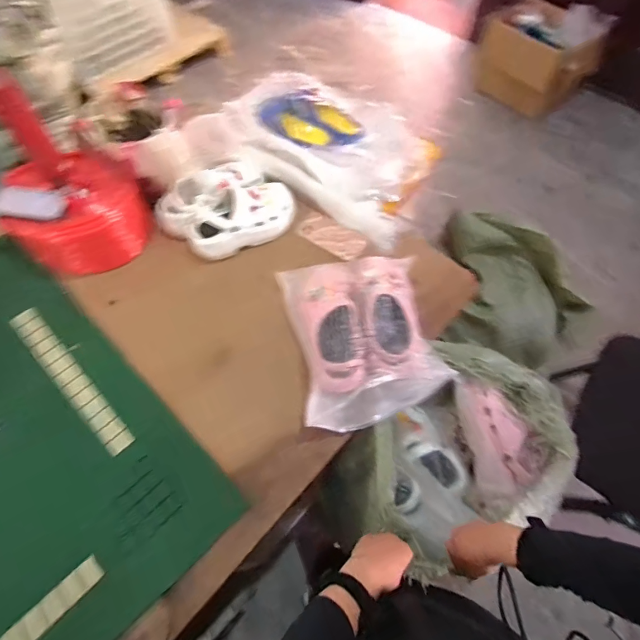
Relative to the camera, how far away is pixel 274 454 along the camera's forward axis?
77.4 centimetres

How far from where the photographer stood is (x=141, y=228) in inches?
37.34

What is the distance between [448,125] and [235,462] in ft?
6.403

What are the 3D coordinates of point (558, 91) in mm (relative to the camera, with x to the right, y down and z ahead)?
(983, -940, 1682)

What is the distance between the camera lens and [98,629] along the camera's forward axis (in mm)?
625

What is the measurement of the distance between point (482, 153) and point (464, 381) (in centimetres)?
158.0

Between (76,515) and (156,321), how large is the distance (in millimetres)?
460

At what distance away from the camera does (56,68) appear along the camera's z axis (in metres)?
1.798

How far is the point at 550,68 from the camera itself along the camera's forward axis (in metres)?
1.697

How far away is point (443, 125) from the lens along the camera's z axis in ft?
6.656

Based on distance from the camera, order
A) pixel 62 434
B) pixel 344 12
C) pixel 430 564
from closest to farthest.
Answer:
pixel 430 564 < pixel 62 434 < pixel 344 12

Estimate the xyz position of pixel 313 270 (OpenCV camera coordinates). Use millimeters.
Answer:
(-14, -100, 821)

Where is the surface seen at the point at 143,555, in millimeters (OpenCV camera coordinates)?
(-284, 379, 657)

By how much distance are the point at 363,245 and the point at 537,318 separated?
0.579m

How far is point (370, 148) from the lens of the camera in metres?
1.030

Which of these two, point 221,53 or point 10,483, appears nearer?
point 10,483

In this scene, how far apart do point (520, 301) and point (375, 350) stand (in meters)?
0.624

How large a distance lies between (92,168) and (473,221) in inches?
37.58

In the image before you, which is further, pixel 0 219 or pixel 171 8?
pixel 171 8

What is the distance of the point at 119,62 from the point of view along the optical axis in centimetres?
194.7

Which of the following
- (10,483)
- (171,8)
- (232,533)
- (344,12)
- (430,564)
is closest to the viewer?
(430,564)

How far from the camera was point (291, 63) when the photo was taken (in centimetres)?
198.3
